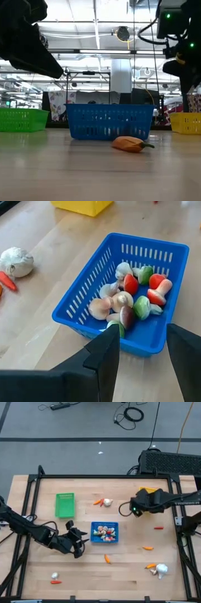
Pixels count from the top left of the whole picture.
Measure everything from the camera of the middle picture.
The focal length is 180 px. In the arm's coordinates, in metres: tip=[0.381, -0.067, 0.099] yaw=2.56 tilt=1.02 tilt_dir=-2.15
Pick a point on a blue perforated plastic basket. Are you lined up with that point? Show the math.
Blue perforated plastic basket: pixel (91, 290)
Going straight down, the gripper lands at: (136, 382)
Gap right in the picture: about -0.055 m
Gap up in the picture: about 0.105 m
Picture right, in the arm's axes = (cos(yaw), sin(yaw)) = (cos(2.56), sin(2.56)) = (-0.836, 0.549)
Picture up, in the arm's axes = (-sin(yaw), cos(yaw)) = (-0.549, -0.836)
Move = gap right * picture right + gap up * picture up = -0.055 * (-0.836, 0.549) + 0.105 * (-0.549, -0.836) = (-0.012, -0.118) m
Target = tip + move = (0.381, -0.067) + (-0.012, -0.118) = (0.369, -0.185) m
Distance to move = sqrt((-0.012)^2 + (-0.118)^2) = 0.119 m
Lined up (within 0.02 m)? 0.119 >= 0.02, so no
